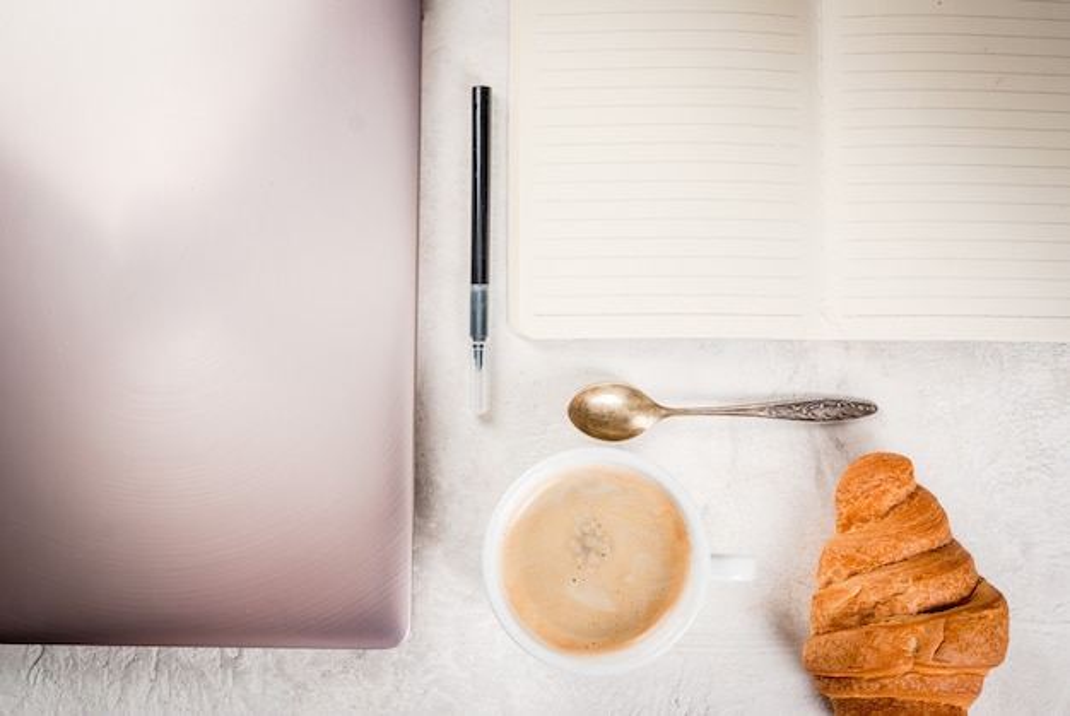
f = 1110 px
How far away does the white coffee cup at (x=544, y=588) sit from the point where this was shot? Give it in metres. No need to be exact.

It's 0.45 metres away.

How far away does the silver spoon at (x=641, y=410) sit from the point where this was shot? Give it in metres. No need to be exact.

It's 0.48 metres away.

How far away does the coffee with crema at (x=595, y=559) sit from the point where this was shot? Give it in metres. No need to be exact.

It's 0.45 metres away.

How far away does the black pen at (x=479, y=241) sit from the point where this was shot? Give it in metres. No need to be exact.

It's 0.48 metres away.

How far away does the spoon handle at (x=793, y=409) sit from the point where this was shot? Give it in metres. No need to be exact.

It's 0.48 metres away.

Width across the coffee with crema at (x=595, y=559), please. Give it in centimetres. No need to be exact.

Probably around 8 centimetres.

